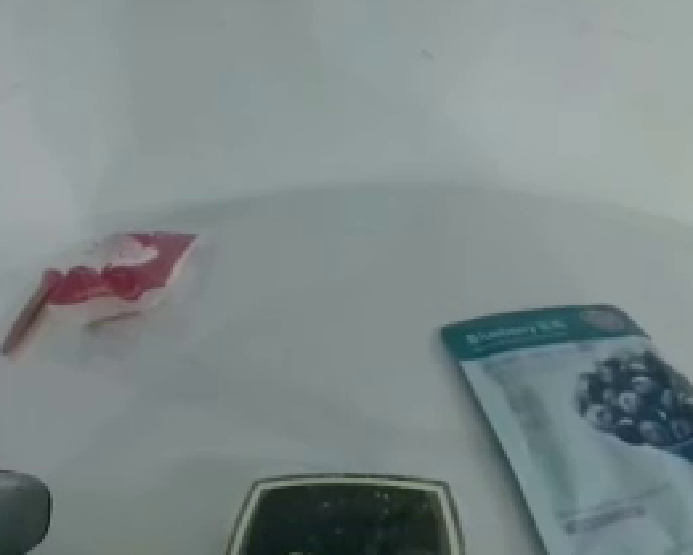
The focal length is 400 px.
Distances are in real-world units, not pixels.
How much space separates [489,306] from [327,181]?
255 mm

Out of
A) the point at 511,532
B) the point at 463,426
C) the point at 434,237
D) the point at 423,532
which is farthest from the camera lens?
the point at 434,237

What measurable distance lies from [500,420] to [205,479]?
0.398 ft

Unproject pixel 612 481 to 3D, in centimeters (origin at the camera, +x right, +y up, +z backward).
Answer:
(9.9, -6.8, -11.6)

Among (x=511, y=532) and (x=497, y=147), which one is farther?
(x=497, y=147)

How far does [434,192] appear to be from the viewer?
398 millimetres

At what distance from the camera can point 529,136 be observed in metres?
0.403

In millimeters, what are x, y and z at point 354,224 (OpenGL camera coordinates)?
(7, 44, -340)

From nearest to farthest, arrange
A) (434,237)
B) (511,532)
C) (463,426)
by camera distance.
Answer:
(511,532), (463,426), (434,237)

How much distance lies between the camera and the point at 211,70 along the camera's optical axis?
1.234 feet

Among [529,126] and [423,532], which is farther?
[529,126]

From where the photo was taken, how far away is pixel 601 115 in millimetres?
389

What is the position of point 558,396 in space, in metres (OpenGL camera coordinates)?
(0.091, -0.046, -0.153)

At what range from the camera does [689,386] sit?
0.505ft

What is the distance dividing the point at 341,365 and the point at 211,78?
0.329 m

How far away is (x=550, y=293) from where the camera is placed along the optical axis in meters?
0.232

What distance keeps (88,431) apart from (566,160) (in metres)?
0.480

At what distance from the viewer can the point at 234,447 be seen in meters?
0.150

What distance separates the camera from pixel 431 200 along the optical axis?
377mm

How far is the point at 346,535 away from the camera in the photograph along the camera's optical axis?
84 millimetres

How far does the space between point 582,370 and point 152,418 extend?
0.667 ft

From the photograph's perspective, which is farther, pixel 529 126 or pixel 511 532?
pixel 529 126

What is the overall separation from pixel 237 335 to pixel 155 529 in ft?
0.389
